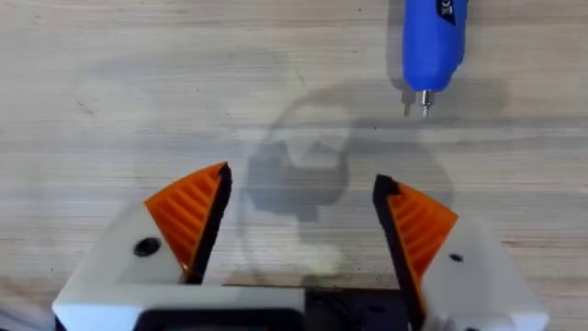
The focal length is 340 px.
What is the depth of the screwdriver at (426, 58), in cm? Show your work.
Actual span ≈ 4.5 cm
Edge pixels: (402, 58), (463, 58)
Span in pixels = 463 - 402 = 61 px
Depth = focal length × actual span / span in pixels = 340 × 4.5 / 61 = 25.1 cm
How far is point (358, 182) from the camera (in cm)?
31.1
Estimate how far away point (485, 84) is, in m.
0.29
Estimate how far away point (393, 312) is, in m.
0.30
